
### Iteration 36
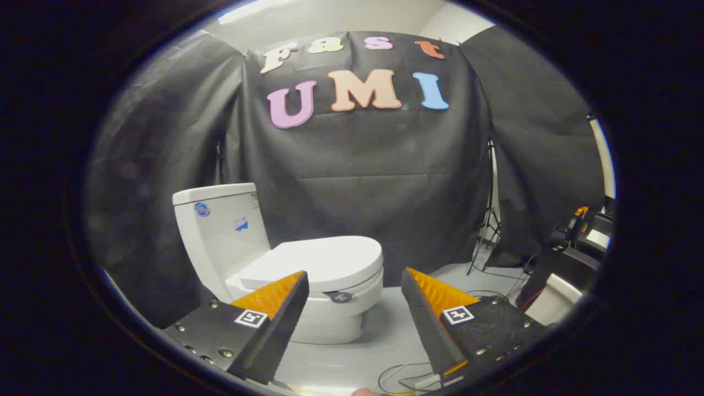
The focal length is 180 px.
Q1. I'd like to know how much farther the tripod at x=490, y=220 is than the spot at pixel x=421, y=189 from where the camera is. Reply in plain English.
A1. The difference in camera distance, the tripod at x=490, y=220 minus the spot at pixel x=421, y=189, is 7.8 inches.

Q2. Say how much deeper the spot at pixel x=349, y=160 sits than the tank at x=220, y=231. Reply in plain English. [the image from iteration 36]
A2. The range offset of the spot at pixel x=349, y=160 beyond the tank at x=220, y=231 is 16.1 inches.


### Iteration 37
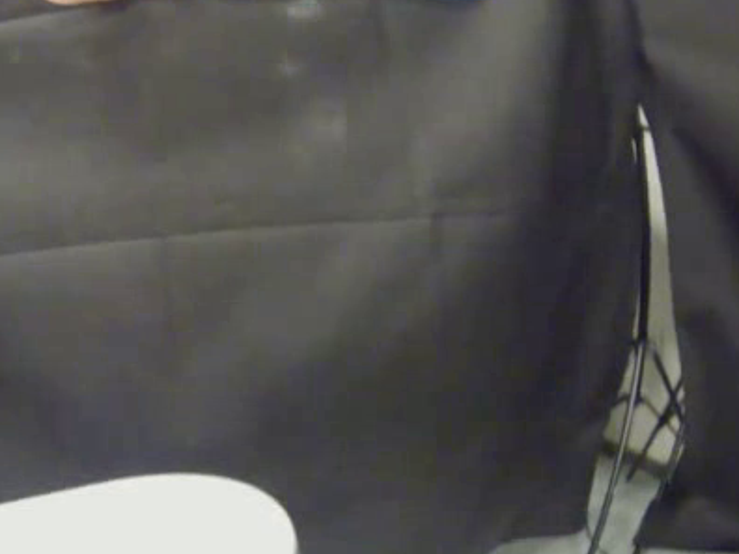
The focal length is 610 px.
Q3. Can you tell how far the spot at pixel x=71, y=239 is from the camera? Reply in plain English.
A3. Along the camera's viewing axis, the spot at pixel x=71, y=239 is 27.4 inches out.

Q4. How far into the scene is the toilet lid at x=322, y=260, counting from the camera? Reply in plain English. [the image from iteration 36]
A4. The depth of the toilet lid at x=322, y=260 is 17.2 inches.

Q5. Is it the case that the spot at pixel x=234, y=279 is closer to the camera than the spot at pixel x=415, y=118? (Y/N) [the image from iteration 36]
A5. Y.

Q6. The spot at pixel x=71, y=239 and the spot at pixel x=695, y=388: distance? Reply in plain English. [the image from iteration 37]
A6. The real-world distance between the spot at pixel x=71, y=239 and the spot at pixel x=695, y=388 is approximately 42.2 inches.

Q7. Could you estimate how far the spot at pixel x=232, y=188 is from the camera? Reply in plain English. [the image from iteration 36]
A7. The image puts the spot at pixel x=232, y=188 at a depth of 20.5 inches.

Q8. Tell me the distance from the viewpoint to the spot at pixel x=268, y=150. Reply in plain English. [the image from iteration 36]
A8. The distance from the camera to the spot at pixel x=268, y=150 is 34.7 inches.

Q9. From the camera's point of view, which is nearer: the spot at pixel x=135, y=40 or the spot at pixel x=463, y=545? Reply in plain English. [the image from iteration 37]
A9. Looking at the spot at pixel x=135, y=40 and the spot at pixel x=463, y=545, what sits nearer the lens is the spot at pixel x=135, y=40.

